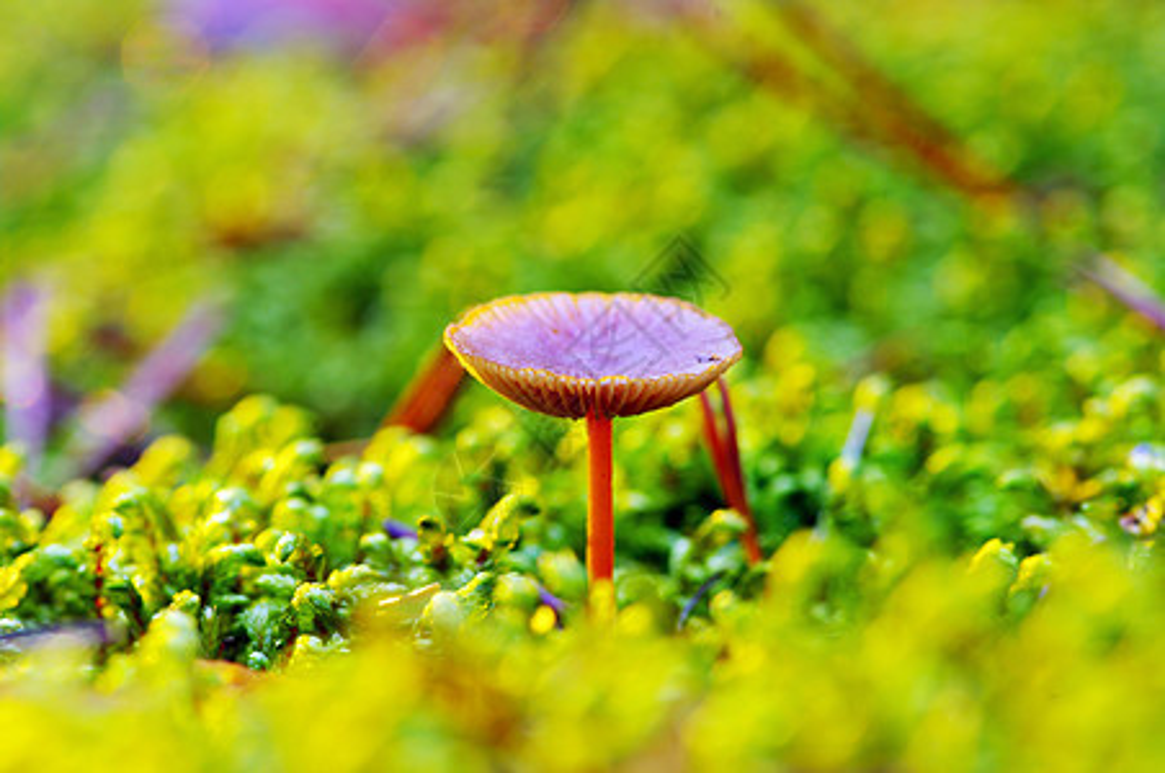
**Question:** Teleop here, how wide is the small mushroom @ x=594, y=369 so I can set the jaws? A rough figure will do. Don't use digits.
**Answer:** Two centimetres.

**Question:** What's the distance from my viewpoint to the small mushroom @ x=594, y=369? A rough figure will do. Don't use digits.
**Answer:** Twelve centimetres.

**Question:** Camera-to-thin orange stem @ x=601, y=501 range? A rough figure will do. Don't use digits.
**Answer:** Twelve centimetres.

